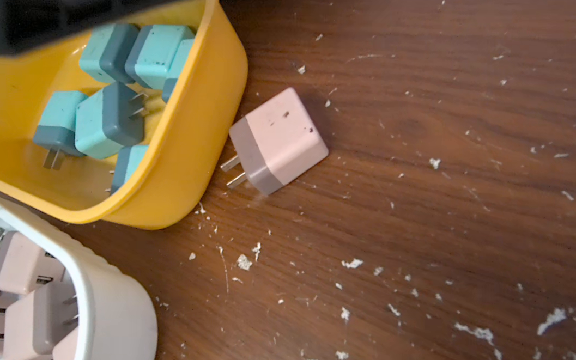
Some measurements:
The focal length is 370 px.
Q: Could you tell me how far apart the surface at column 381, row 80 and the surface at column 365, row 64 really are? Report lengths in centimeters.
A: Roughly 1.6 cm in a straight line.
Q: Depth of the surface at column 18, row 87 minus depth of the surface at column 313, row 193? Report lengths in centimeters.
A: About 10.9 cm further away.
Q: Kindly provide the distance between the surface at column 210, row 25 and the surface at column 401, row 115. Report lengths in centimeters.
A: Straight line: 11.9 cm.
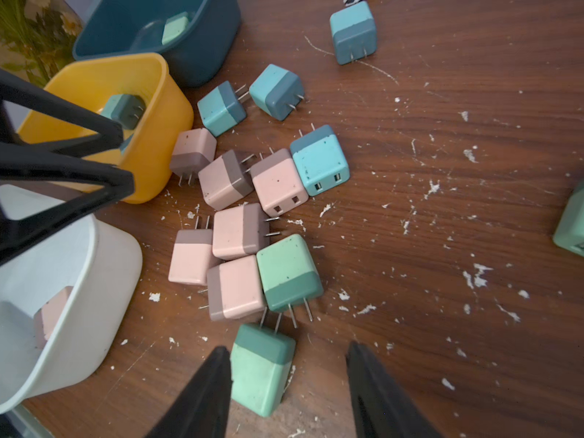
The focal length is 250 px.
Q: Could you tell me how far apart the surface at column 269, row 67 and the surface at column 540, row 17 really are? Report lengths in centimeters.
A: Roughly 26.5 cm in a straight line.
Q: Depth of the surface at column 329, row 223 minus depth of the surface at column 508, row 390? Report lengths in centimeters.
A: About 7.6 cm further away.
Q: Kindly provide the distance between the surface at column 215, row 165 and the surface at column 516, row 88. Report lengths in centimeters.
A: Straight line: 28.5 cm.
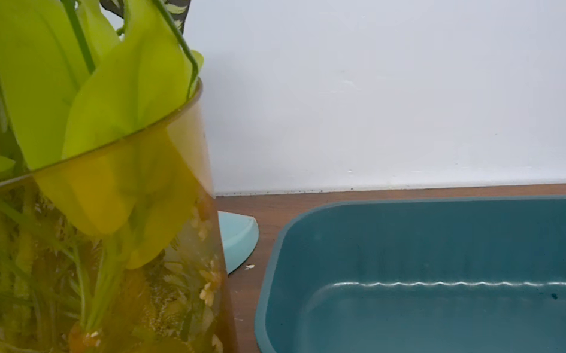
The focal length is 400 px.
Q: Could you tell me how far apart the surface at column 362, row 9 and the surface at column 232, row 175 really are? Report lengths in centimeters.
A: Roughly 22.3 cm in a straight line.
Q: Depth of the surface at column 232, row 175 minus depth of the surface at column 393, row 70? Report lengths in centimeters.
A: About 6.8 cm further away.
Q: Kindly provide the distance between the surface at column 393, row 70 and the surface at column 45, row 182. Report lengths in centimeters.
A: Straight line: 38.9 cm.
